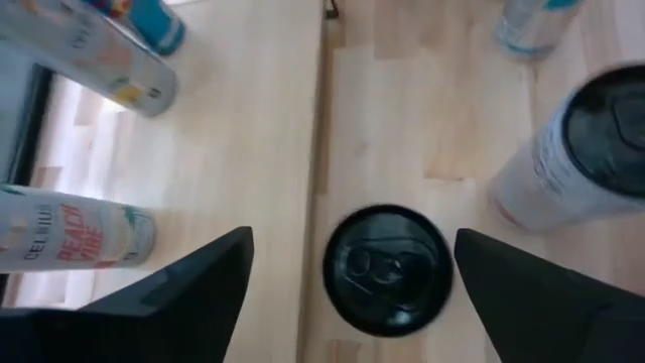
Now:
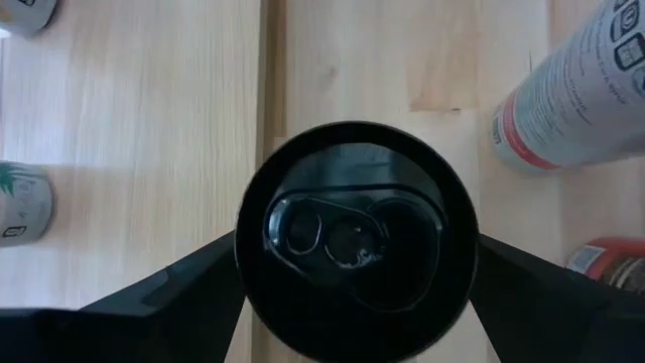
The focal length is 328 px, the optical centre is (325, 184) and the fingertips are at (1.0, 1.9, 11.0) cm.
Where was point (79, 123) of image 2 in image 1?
[177, 179]
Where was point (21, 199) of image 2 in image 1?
[138, 232]
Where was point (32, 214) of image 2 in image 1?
[142, 244]
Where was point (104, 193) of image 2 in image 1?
[192, 229]
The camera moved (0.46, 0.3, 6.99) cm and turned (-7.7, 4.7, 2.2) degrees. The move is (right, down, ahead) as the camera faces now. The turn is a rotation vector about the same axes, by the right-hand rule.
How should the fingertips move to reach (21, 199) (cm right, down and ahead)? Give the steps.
Same point in image 1: (138, 232)
Lens distortion: small
Corrected for the turn = (138, 232) rotated by (7.7, -4.7, -2.2) degrees = (104, 197)
Disparity in x = 104 - 21 = 83 px
Pixels from centre = 104 - 325 = -221 px
Depth = (focal length × move right - pixels from centre × move ahead) / disparity = (328 × 0.46 - (-221) × 6.99) / 83 = (150.88 - (-1544.79)) / 83 = 1695.67 / 83 = 20.4 cm
Right of the camera ≈ -19.2 cm
Down from the camera ≈ 0.9 cm
From the fingertips = (right, down, depth) - fingertips = (-19.2, 0.9, 20.4) - (1.0, 1.9, 11.0) = (-20.2, -1.0, 9.4) cm
Is that point where the fingertips would close? no
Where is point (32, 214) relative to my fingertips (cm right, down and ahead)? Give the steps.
Same point in image 1: (142, 244)
Lens distortion: small
Corrected for the turn = (142, 244) rotated by (7.7, -4.7, -2.2) degrees = (110, 209)
Disparity in x = 110 - 32 = 78 px
Pixels from centre = 110 - 325 = -215 px
Depth = (focal length × move right - pixels from centre × move ahead) / disparity = (328 × 0.46 - (-215) × 6.99) / 78 = (150.88 - (-1502.85)) / 78 = 1653.73 / 78 = 21.2 cm
Right of the camera ≈ -19.2 cm
Down from the camera ≈ 1.9 cm
From the fingertips = (right, down, depth) - fingertips = (-19.2, 1.9, 21.2) - (1.0, 1.9, 11.0) = (-20.2, 0.0, 10.2) cm
Is that point where the fingertips would close? no
